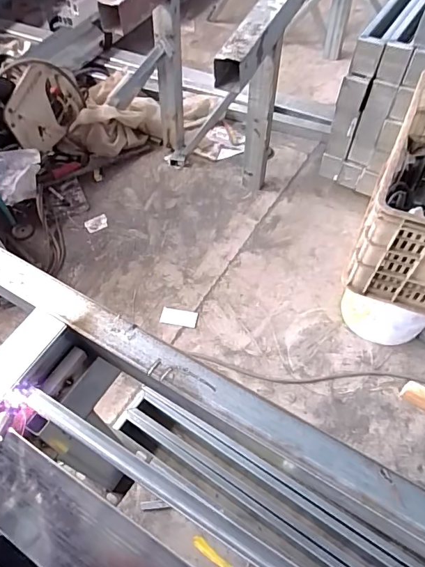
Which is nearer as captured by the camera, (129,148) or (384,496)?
(384,496)

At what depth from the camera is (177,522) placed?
525mm

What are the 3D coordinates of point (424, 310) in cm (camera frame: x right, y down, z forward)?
(49.0, 7.8, 103.4)

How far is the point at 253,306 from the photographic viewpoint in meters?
1.502

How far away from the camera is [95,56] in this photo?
93.42 inches

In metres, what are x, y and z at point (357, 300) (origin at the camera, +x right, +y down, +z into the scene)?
(0.443, 0.073, 1.359)

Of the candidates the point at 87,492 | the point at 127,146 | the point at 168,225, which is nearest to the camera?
the point at 87,492

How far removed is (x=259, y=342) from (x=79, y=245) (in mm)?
828

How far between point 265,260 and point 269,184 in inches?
15.51

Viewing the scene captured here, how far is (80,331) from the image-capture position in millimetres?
468

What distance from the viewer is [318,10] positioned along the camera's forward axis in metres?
2.361

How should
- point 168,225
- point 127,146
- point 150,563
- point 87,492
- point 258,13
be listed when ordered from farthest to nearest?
point 127,146 > point 168,225 > point 258,13 > point 87,492 > point 150,563

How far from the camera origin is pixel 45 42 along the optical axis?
2418mm

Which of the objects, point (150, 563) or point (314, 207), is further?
point (314, 207)

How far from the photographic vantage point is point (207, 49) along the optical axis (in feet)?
8.458

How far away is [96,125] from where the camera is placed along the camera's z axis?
1930 millimetres

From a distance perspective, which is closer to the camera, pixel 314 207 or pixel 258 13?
pixel 258 13

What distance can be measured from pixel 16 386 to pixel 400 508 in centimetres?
39.9

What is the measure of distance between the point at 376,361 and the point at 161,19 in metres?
1.395

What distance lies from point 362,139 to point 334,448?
1.437 m

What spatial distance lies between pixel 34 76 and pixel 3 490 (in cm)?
181.1

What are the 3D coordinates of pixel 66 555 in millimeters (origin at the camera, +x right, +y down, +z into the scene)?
(-134, 250, 337)

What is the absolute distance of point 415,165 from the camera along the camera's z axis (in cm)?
121.8
